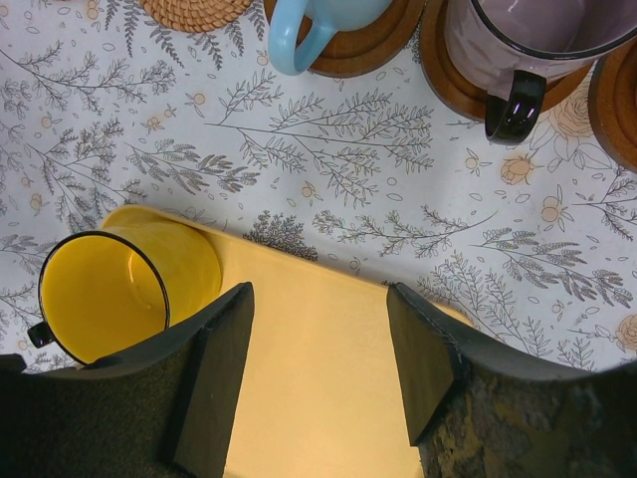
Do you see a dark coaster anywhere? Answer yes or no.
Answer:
Yes
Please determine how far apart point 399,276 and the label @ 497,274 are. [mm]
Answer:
No label visible
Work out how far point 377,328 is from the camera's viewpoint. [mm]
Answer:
295 millimeters
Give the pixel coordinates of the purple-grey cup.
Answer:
528,35
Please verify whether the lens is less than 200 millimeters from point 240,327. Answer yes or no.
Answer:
Yes
